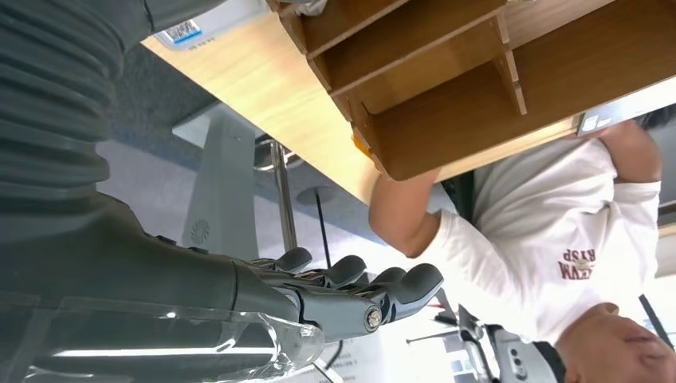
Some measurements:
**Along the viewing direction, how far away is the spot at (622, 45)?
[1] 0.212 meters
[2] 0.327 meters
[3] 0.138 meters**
[1]

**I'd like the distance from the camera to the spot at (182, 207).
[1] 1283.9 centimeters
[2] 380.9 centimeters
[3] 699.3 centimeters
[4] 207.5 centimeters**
[4]

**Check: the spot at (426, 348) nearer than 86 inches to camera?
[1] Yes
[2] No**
[2]

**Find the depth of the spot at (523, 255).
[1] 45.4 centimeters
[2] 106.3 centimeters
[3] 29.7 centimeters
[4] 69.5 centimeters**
[4]

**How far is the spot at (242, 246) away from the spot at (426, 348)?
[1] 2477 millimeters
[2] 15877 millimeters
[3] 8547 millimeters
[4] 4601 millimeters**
[4]

